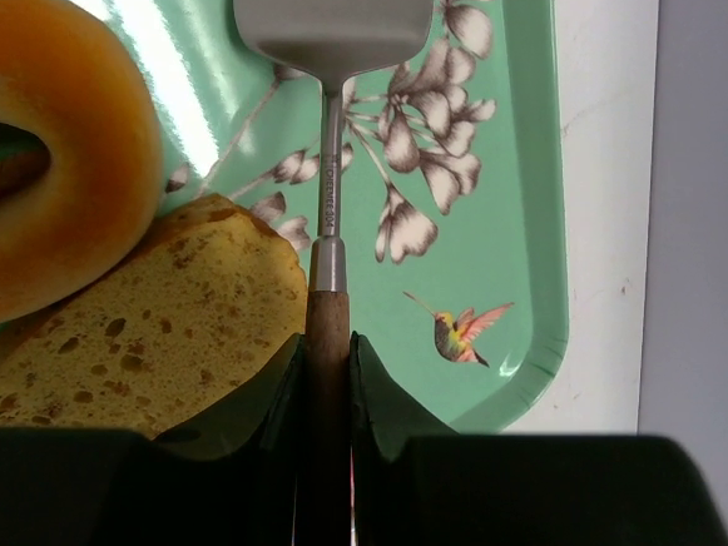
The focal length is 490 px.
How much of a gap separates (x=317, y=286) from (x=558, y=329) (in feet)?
0.648

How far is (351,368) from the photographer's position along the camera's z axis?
0.376 ft

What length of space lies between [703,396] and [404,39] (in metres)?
0.337

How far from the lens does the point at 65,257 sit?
0.408 ft

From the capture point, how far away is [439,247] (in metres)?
0.230

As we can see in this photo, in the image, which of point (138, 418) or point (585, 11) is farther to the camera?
point (585, 11)

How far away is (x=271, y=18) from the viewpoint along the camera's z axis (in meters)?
0.145

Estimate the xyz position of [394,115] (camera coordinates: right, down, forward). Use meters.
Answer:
(0.012, -0.061, 0.194)

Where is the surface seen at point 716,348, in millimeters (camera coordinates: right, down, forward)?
(227, 49, 318)

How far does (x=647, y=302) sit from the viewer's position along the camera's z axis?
1.139 ft

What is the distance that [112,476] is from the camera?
0.031 m

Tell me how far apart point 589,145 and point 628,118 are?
0.030 meters

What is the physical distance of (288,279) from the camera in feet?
0.561

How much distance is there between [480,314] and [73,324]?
0.190m

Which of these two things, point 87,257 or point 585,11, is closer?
point 87,257

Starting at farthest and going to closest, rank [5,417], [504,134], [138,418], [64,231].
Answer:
[504,134] → [138,418] → [5,417] → [64,231]

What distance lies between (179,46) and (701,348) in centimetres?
35.2

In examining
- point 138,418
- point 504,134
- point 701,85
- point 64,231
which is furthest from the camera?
point 701,85

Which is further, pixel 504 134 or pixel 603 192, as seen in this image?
pixel 603 192

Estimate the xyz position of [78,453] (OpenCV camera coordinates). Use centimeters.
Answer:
(-1.9, 1.2, 3.2)

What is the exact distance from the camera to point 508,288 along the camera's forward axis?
264 mm

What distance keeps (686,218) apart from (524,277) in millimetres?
113

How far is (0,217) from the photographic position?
116 millimetres
